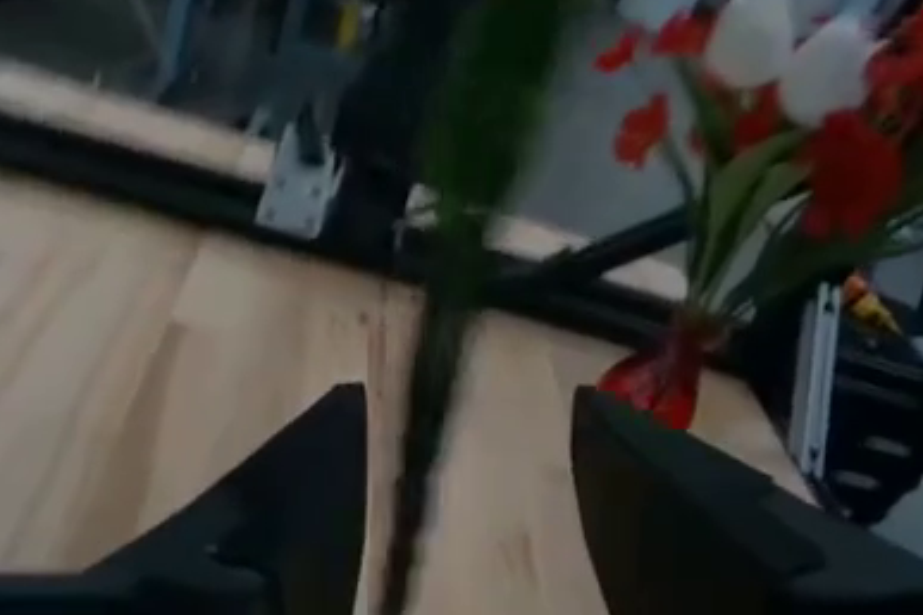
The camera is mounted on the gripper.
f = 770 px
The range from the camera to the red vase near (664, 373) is 52.2 cm.
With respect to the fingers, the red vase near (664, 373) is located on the right.
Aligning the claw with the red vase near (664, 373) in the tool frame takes 16.0 cm right and 17.3 cm down.
